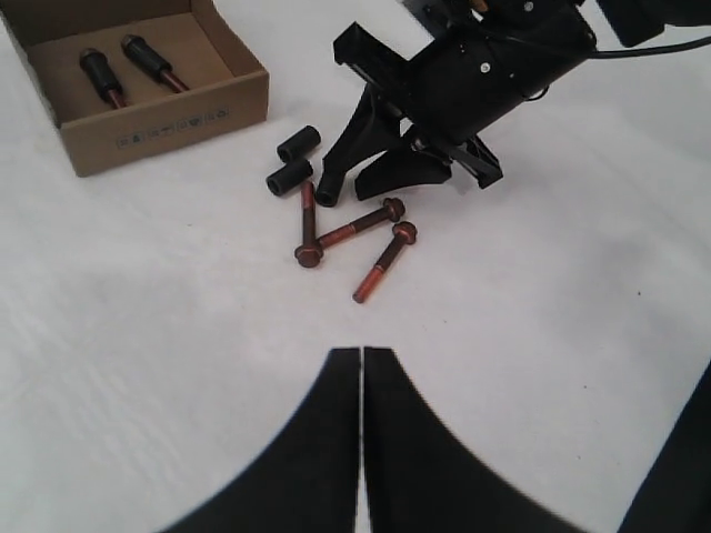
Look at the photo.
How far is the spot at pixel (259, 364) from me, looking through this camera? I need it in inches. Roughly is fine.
I'd estimate 14 in.
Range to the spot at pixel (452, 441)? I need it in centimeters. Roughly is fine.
Maybe 8 cm.
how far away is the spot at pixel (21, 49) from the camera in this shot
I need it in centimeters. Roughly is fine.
I'd estimate 38 cm.
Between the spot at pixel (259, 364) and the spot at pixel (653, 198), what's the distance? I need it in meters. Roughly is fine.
Estimated: 0.37 m.
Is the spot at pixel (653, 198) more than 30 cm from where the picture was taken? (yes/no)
Yes
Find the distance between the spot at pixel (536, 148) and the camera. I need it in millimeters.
Depth: 487 mm.
